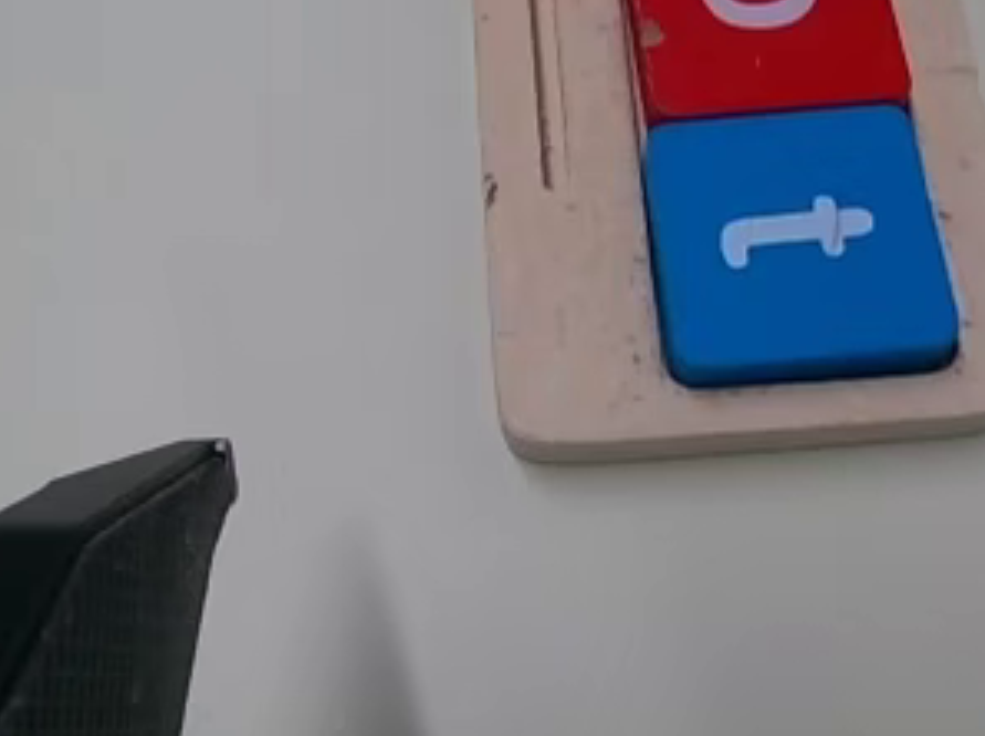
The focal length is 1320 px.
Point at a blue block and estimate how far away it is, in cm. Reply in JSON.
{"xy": [794, 223], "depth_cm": 14.4}
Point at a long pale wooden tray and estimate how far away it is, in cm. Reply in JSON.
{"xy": [588, 389], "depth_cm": 14.6}
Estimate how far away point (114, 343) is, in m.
0.154
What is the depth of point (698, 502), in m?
0.145
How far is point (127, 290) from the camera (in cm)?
15.5
